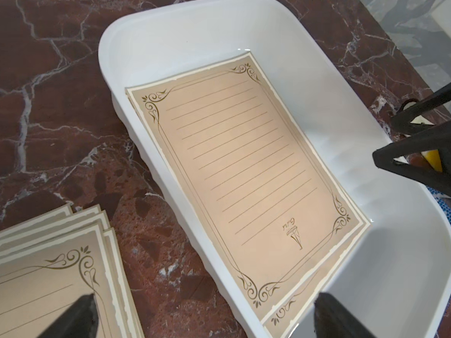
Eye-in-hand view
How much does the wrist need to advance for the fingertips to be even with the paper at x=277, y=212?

6.6 inches

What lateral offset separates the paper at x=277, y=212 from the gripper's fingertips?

3.1 inches to the right

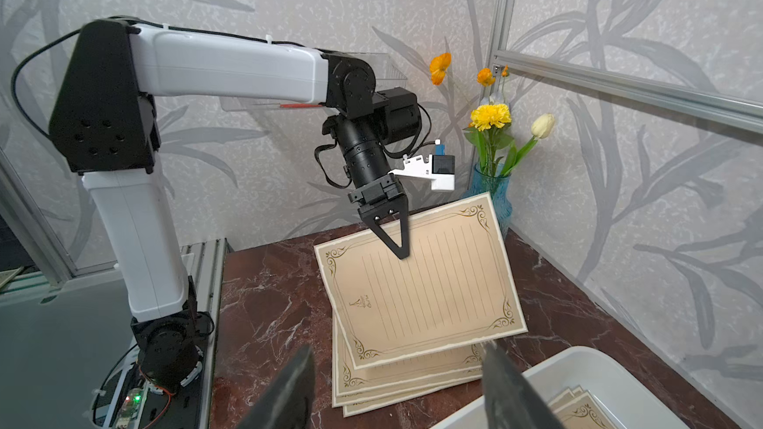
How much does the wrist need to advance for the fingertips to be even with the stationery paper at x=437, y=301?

9.5 inches

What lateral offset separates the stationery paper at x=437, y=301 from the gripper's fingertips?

2.1 inches to the right

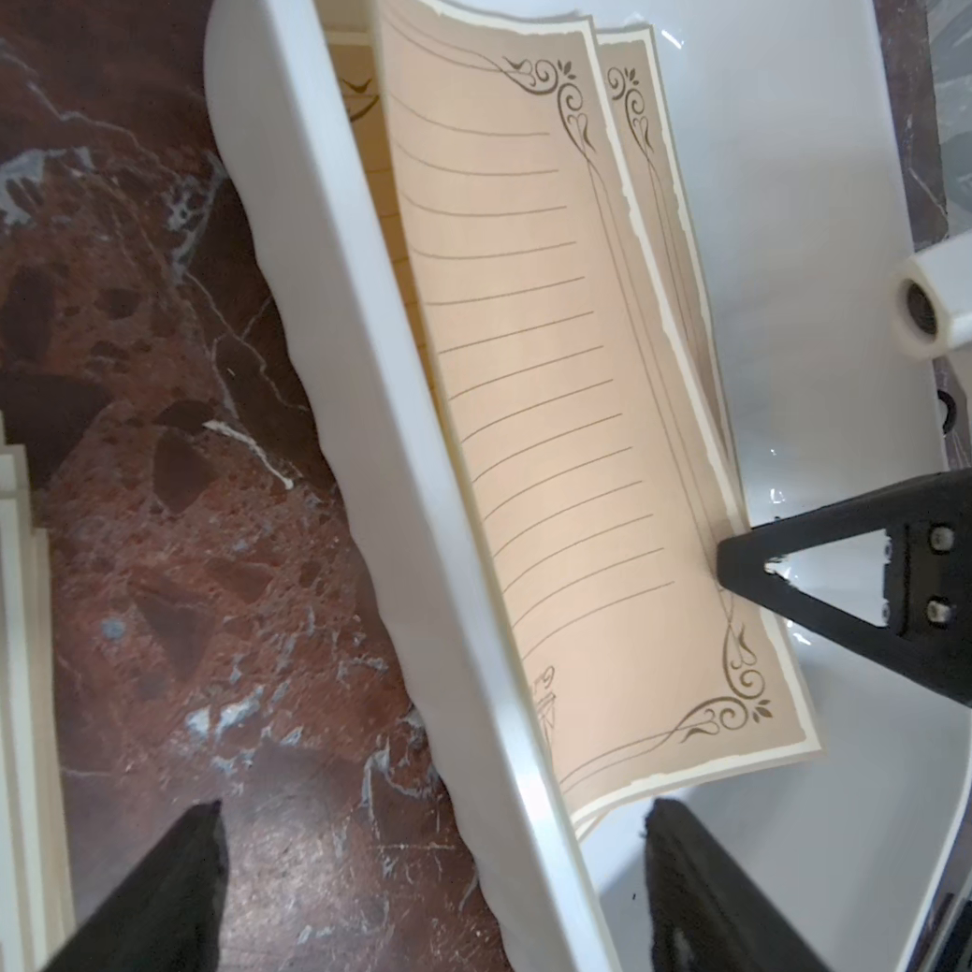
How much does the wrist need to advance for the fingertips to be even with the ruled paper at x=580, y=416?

5.9 inches

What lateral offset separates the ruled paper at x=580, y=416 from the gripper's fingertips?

2.0 inches to the right

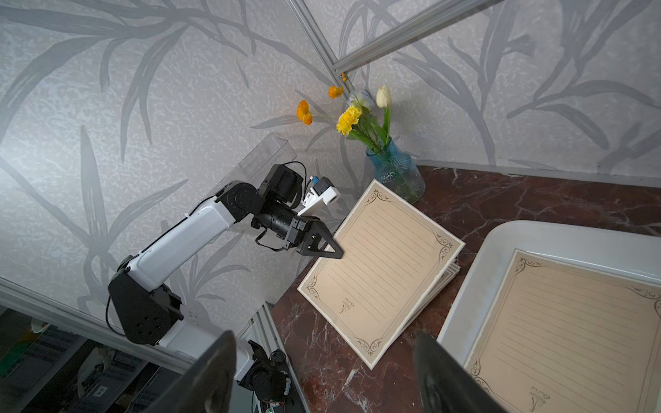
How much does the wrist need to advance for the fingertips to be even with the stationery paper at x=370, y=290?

11.9 inches

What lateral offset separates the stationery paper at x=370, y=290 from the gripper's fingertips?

3.8 inches to the right

